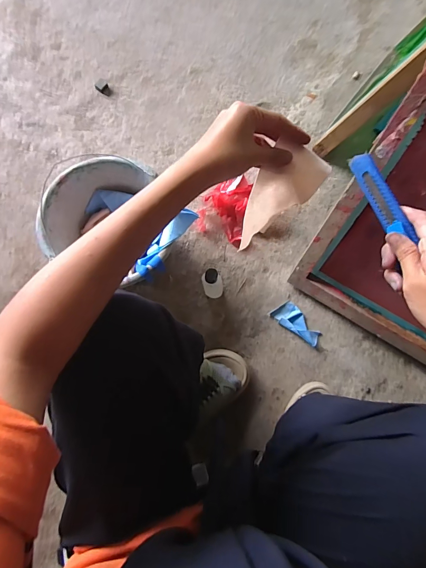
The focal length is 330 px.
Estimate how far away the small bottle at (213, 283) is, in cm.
67.1
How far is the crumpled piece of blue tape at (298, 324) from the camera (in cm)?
68.4
